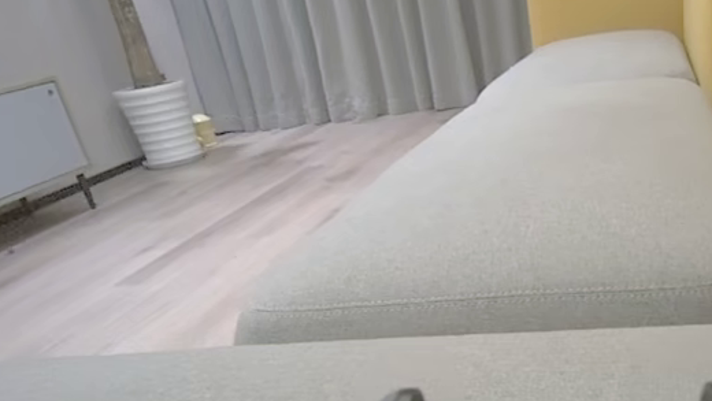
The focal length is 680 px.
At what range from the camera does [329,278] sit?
0.716m

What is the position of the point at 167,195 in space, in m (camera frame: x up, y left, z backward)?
(-0.001, 0.743, -3.151)

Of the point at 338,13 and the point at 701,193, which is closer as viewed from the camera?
the point at 701,193

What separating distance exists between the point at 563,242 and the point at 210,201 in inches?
91.66

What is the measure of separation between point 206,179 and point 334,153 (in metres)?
0.557

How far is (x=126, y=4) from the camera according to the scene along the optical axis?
369.4cm

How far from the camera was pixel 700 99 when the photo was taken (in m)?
1.268

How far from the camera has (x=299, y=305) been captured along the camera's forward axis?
70.1cm

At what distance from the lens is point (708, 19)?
150.3 cm

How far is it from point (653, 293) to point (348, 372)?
28.6cm

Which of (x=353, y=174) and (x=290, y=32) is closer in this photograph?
(x=353, y=174)

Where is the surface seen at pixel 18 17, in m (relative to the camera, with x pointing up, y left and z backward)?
(0.717, 1.342, -3.457)

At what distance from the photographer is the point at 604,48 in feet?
6.988

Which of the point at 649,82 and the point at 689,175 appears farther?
the point at 649,82

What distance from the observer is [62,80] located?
11.825 ft

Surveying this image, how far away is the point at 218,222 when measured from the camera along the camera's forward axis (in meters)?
2.528

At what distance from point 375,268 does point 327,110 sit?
3632 mm

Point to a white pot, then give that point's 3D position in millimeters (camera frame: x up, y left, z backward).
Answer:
[159,119], at (350, 888, -3722)
